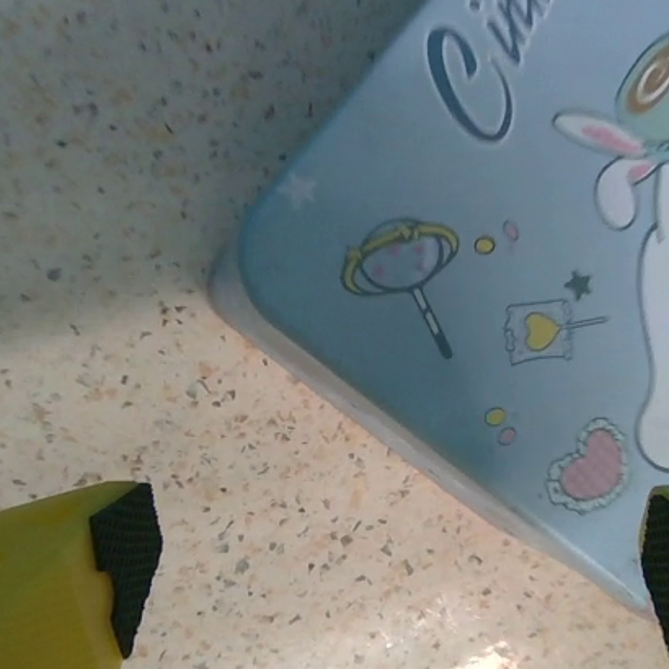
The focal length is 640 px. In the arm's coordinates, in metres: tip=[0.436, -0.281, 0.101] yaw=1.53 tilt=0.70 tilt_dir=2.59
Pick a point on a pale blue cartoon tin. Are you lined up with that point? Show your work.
Pale blue cartoon tin: pixel (580, 252)
Spot straight below the gripper: (276, 445)
Error right in the image ≈ 0.043 m
Error up in the image ≈ 0.044 m
Image right, in the arm's axes = (cos(yaw), sin(yaw)) = (cos(1.53), sin(1.53)) = (0.041, 0.999)
Image up, in the arm's axes = (-sin(yaw), cos(yaw)) = (-0.999, 0.041)
Move = error right × image right + error up × image up = 0.043 × (0.041, 0.999) + 0.044 × (-0.999, 0.041) = (-0.042, 0.045) m
New position = tip + move = (0.436, -0.281) + (-0.042, 0.045) = (0.394, -0.236) m
Length of the move = √((-0.042)² + 0.045²) = 0.062 m
Lined up (within 0.02 m)? 0.062 ≥ 0.02, so no
